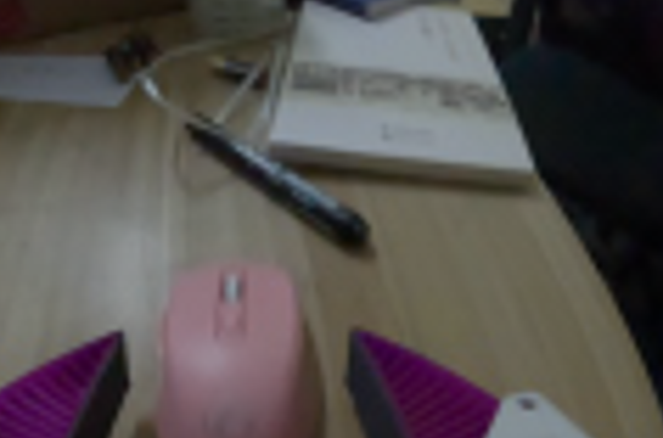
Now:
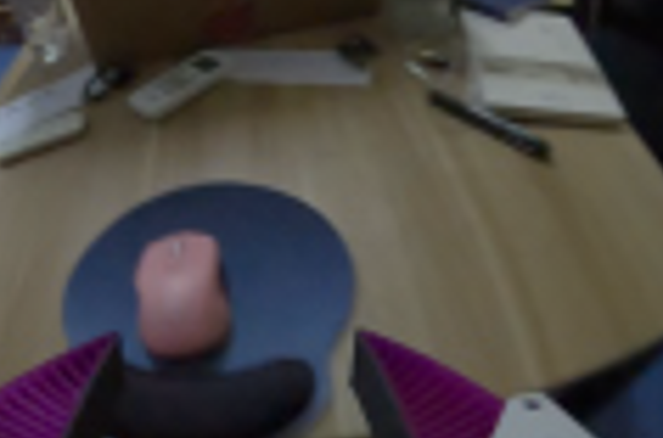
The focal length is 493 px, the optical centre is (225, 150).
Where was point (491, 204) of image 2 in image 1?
hidden
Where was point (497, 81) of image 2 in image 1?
[308, 105]
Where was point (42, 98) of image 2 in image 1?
out of view
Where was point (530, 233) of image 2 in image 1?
hidden
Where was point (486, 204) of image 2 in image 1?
hidden
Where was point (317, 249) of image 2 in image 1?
out of view
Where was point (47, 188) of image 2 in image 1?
out of view
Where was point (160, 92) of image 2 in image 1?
out of view
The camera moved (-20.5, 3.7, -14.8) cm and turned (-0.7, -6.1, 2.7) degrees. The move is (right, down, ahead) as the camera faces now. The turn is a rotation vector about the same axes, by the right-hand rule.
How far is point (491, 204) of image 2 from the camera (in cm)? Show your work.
Same point in image 1: hidden, so can't triangulate
Depth by eye ≈ 37.2 cm
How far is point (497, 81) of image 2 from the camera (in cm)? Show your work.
Same point in image 1: (308, 105)
Lens distortion: too large to triangulate
Depth by eye ≈ 47.4 cm
